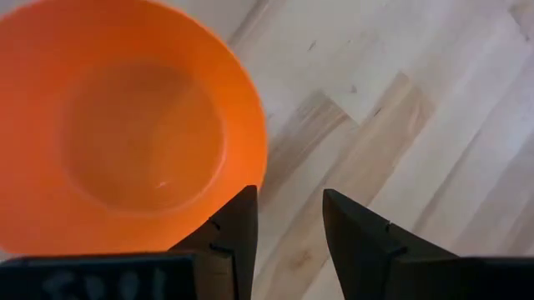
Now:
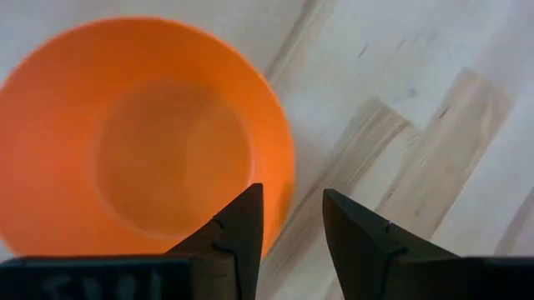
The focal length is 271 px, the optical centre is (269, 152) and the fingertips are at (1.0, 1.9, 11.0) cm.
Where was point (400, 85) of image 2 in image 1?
[342, 81]
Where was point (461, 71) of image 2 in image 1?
[397, 74]
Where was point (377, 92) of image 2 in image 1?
[322, 86]
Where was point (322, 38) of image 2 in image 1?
[275, 29]
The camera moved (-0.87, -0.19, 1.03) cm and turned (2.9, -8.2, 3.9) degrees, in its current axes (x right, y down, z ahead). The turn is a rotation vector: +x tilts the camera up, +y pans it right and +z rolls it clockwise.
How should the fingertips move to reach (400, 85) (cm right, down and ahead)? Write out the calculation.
In image 1: (342, 81)
Lens distortion: small, but there's too little parallax to triangulate reliably
Depth by eye: about 17.1 cm
Right of the camera = (x - centre x) * depth / focal length = (400 - 269) * 17.1 / 271 = 8.3 cm
Down from the camera = (y - centre y) * depth / focal length = (85 - 152) * 17.1 / 271 = -4.2 cm
From the fingertips = (right, down, depth) - fingertips = (8.3, -4.2, 17.1) - (1.0, 1.9, 11.0) = (7.3, -6.1, 6.1) cm
Between the fingers? no
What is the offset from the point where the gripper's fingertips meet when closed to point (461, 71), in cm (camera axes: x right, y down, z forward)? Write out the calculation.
In image 1: (397, 74)
Lens distortion: small, but there's too little parallax to triangulate reliably
Depth by eye: about 17.6 cm
Right of the camera: about 12.7 cm
Down from the camera: about -5.4 cm
From the fingertips = (right, down, depth) - fingertips = (12.7, -5.4, 17.6) - (1.0, 1.9, 11.0) = (11.7, -7.3, 6.6) cm
Between the fingers? no
